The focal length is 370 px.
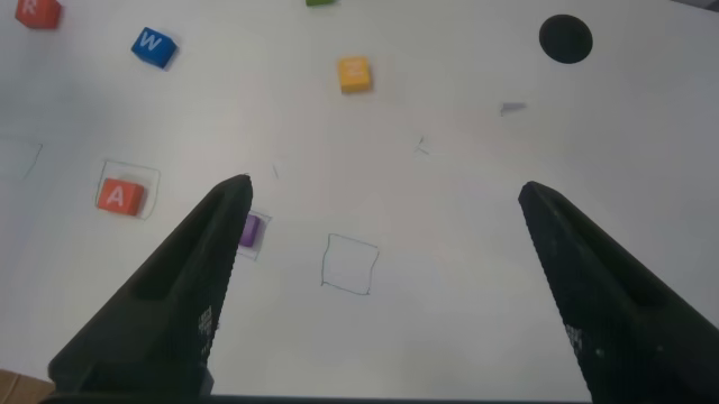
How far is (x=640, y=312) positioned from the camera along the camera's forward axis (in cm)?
7.2

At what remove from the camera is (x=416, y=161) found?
0.366 m

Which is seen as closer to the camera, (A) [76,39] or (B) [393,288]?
(B) [393,288]

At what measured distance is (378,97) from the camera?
376 mm

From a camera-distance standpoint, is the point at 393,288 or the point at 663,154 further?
the point at 663,154

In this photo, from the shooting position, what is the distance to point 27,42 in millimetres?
373

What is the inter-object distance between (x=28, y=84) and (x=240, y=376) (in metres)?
0.361

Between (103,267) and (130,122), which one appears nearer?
(103,267)

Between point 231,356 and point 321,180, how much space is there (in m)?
0.183

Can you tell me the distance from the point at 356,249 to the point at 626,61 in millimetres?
357

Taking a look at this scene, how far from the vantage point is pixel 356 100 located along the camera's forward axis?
374 mm

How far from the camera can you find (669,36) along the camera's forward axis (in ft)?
1.307

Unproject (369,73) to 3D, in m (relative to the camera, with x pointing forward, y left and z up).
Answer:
(0.379, -0.013, 0.138)

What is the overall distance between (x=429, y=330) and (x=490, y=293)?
0.224 feet

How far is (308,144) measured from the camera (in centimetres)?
36.5

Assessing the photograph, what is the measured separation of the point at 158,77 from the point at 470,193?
33.7 centimetres

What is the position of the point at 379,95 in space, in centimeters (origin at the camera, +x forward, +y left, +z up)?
(37.6, -2.3, 11.4)

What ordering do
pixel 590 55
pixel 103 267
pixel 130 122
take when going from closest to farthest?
pixel 103 267 → pixel 130 122 → pixel 590 55

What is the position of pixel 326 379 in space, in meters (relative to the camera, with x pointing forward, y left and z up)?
(0.330, 0.028, -0.158)

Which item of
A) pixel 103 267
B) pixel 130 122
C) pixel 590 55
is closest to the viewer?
pixel 103 267

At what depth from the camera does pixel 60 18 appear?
379 millimetres

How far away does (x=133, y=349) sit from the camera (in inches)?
2.65

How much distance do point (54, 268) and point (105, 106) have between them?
0.540 feet
